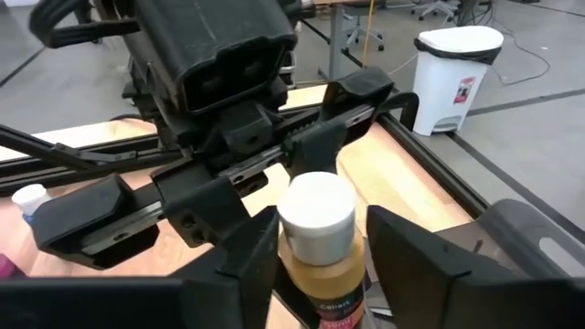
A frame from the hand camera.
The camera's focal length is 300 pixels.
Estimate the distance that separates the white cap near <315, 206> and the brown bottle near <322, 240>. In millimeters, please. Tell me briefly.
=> About 11 mm, straight-line.
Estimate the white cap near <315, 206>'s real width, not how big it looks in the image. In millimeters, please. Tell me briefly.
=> Probably around 23 mm.
